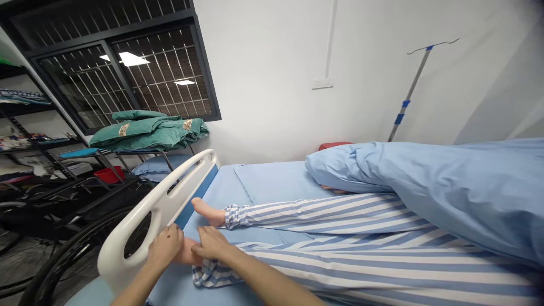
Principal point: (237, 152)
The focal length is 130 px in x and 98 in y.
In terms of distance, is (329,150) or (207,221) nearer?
(207,221)

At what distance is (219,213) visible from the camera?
536mm

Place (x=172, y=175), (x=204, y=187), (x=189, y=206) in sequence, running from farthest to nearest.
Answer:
1. (x=204, y=187)
2. (x=189, y=206)
3. (x=172, y=175)

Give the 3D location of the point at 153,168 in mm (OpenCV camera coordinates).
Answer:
(-902, 231, 1412)

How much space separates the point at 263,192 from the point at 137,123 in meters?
1.21

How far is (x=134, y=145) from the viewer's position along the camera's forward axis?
1158 mm

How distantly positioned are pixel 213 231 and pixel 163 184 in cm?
26.7

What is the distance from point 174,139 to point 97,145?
0.81 meters

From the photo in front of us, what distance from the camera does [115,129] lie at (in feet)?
3.75

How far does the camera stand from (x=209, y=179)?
2.918ft

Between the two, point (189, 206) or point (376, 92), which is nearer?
point (189, 206)

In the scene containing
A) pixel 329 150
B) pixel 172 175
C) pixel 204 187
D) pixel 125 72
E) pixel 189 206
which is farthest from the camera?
pixel 125 72

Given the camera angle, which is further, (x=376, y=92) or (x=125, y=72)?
(x=125, y=72)

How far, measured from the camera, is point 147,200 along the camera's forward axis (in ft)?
1.35

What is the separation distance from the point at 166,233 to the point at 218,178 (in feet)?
1.89

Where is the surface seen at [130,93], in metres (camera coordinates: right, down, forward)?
(-1.112, -0.803, 1.354)

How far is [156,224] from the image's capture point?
0.44 m

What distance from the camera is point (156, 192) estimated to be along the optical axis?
0.45 metres

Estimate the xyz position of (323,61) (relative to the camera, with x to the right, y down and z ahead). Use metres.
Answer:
(0.669, -0.950, 1.034)

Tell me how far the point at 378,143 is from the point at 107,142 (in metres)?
1.88

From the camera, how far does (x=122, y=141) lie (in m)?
1.16

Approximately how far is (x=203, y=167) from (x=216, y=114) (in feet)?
2.94

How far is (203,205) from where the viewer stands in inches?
21.48
